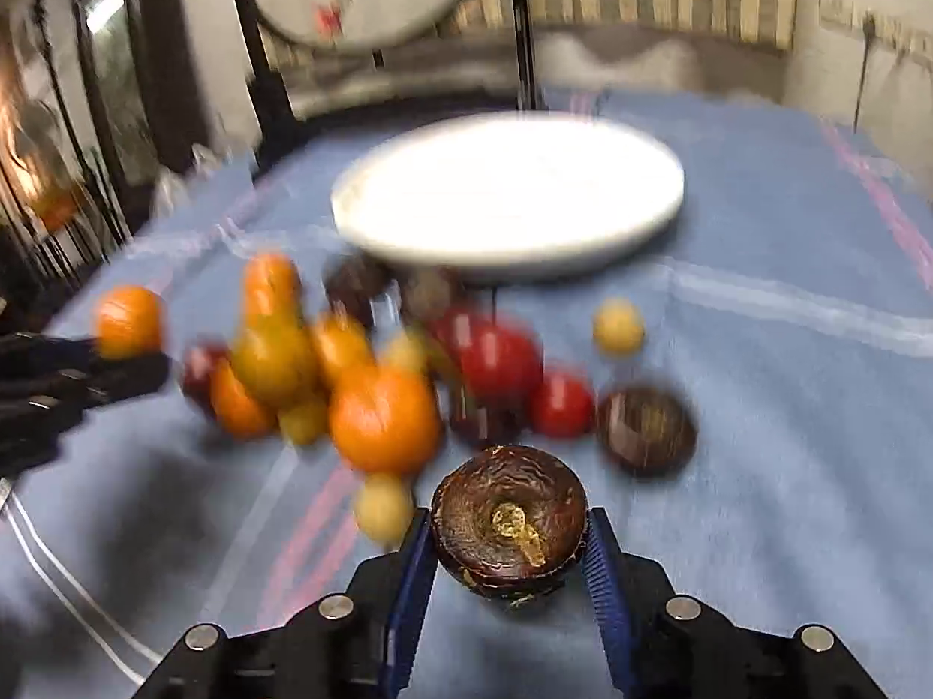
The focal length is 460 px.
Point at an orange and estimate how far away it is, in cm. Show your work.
Position in the image: (386, 426)
Opposite edges: (330, 415), (440, 423)
Apparent span = sqrt((440 - 330)^2 + (423 - 415)^2) = 110 px
Actual span ≈ 4.4 cm
Depth = focal length * actual span / apparent span = 460 * 4.4 / 110 = 18.4 cm
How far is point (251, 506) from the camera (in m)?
0.180
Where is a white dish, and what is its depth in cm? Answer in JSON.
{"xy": [490, 193], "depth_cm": 33.9}
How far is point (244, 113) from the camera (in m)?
1.167
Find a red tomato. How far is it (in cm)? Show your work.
Position in the image: (565, 403)
Opposite edges: (562, 369), (562, 437)
Apparent span = 437 - 369 = 68 px
Actual span ≈ 2.7 cm
Depth = focal length * actual span / apparent span = 460 * 2.7 / 68 = 18.3 cm
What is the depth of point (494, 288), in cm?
25.8
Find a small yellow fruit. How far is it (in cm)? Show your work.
Position in the image: (619, 331)
Opposite edges: (619, 298), (619, 356)
Apparent span = 356 - 298 = 58 px
Actual span ≈ 2.8 cm
Depth = focal length * actual span / apparent span = 460 * 2.8 / 58 = 22.2 cm
